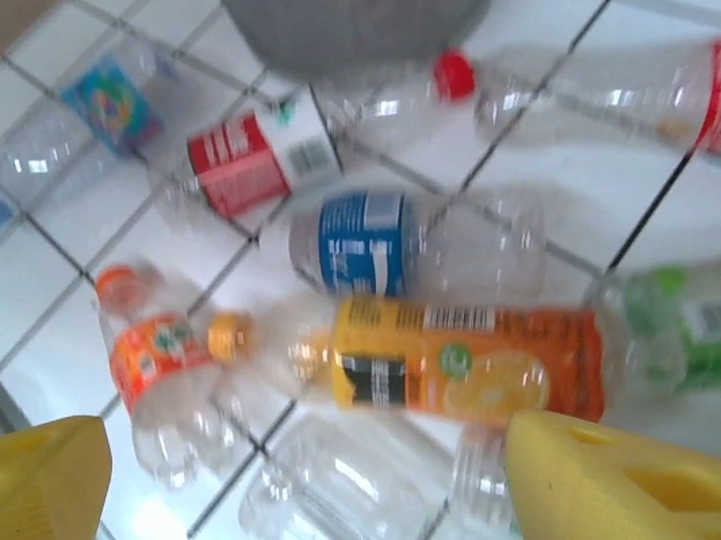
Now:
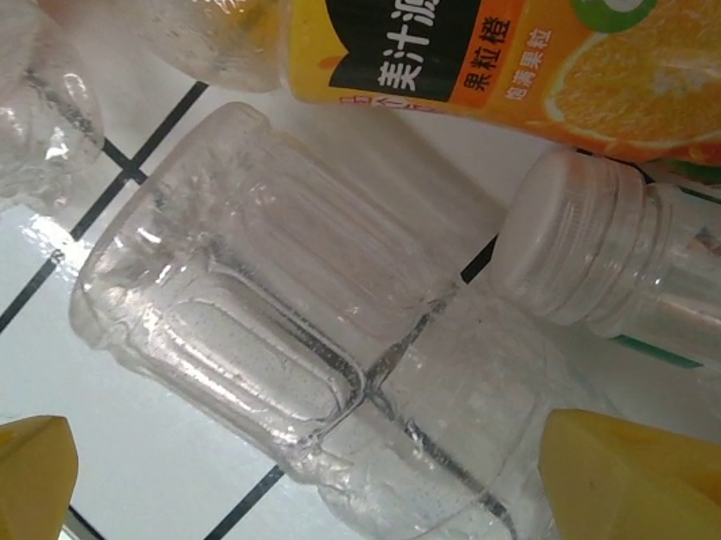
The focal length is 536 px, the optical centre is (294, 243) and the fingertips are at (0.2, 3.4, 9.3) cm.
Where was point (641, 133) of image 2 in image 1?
[491, 417]
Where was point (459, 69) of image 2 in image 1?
[404, 394]
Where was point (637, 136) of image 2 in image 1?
[490, 418]
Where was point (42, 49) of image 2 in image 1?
[218, 386]
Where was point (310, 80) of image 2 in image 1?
[343, 401]
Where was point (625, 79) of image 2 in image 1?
[471, 395]
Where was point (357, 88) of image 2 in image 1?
[364, 403]
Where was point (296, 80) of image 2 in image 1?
[337, 401]
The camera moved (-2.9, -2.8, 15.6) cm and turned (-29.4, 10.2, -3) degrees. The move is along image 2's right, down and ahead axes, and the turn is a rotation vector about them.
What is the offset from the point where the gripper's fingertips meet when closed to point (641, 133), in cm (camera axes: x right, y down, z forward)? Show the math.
In image 1: (491, 417)
Lens distortion: small
Without the rotation = (491, 417) rotated by (29.4, -10.2, 3) degrees = (381, 140)
Parallax in x = 381 − 641 = -260 px
Pixels from centre = 381 − 294 = 87 px
Depth = (focal length × move right − pixels from centre × move ahead) / parallax = (536 × (-2.9) − 87 × 15.6) / (-260) = (-1554.4 − 1357.2) / (-260) = -2911.6 / (-260) = 11.2 cm
Right of the camera = (x − centre x) × depth / focal length = (641 − 294) × 11.2 / 536 = 7.3 cm
Down from the camera = (y − centre y) × depth / focal length = (133 − 243) × 11.2 / 536 = -2.3 cm
Offset = (right, down, depth) − fingertips = (7.3, -2.3, 11.2) − (0.2, 3.4, 9.3) = (7.1, -5.7, 1.9) cm
Between the fingers? no
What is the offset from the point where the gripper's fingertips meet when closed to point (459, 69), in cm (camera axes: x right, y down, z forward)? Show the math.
In image 1: (404, 394)
Lens distortion: small
Without the rotation = (404, 394) rotated by (29.4, -10.2, 3) degrees = (304, 115)
Parallax in x = 304 − 459 = -155 px
Pixels from centre = 304 − 294 = 10 px
Depth = (focal length × move right − pixels from centre × move ahead) / parallax = (536 × (-2.9) − 10 × 15.6) / (-155) = (-1554.4 − 156) / (-155) = -1710.4 / (-155) = 11.0 cm
Right of the camera = (x − centre x) × depth / focal length = (459 − 294) × 11.0 / 536 = 3.4 cm
Down from the camera = (y − centre y) × depth / focal length = (69 − 243) × 11.0 / 536 = -3.6 cm
Offset = (right, down, depth) − fingertips = (3.4, -3.6, 11.0) − (0.2, 3.4, 9.3) = (3.2, -7.0, 1.7) cm
Between the fingers? no
